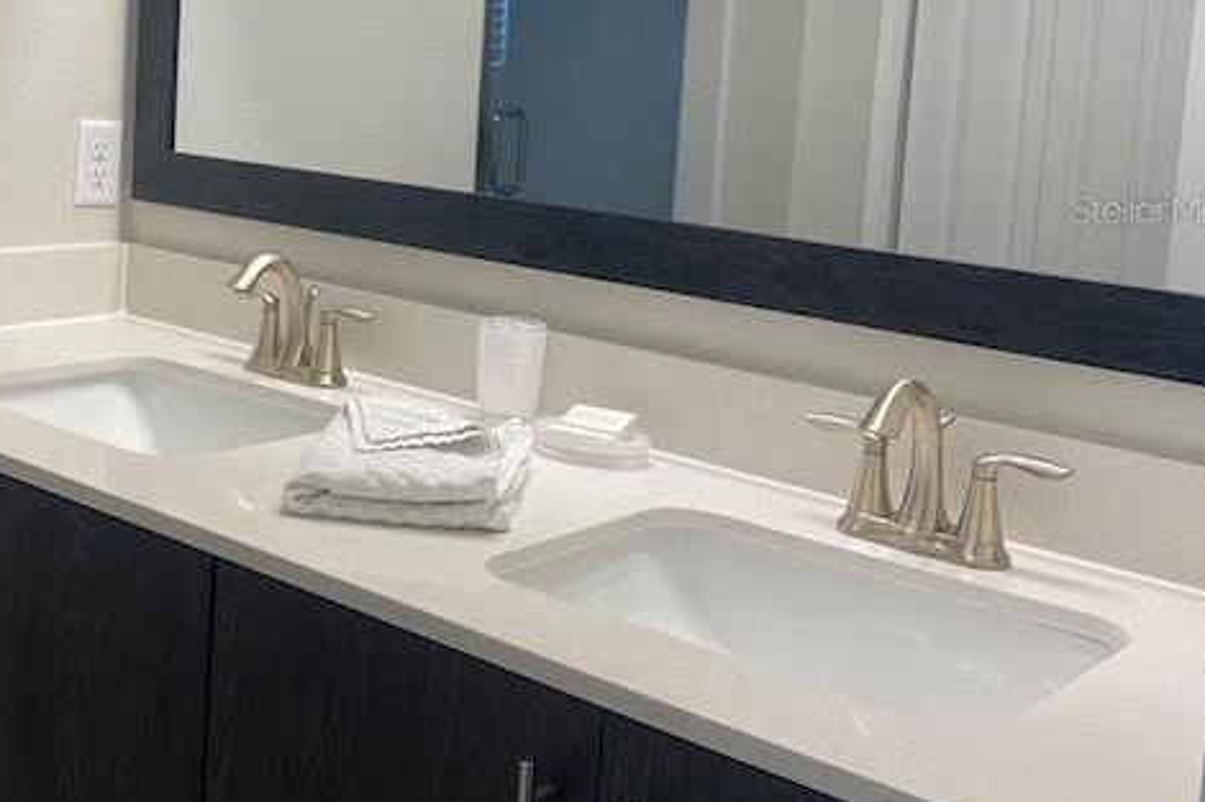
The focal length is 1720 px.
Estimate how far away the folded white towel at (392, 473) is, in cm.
151.3
